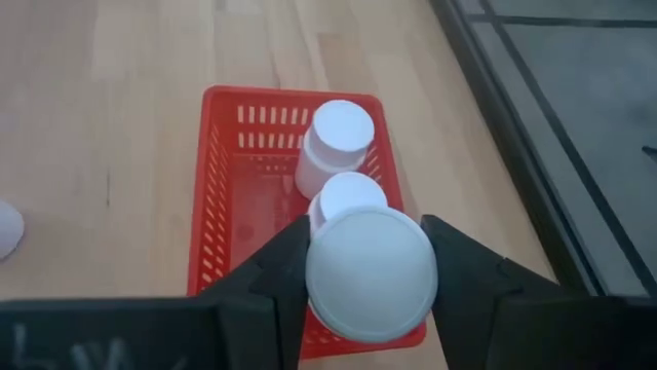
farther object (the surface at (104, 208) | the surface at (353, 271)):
The surface at (104, 208).
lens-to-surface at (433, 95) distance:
31.6 cm.
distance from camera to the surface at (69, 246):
19.8 cm.
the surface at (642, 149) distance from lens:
166.0 cm.
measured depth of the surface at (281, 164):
24.8 cm.
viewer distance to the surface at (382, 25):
34.8 cm.
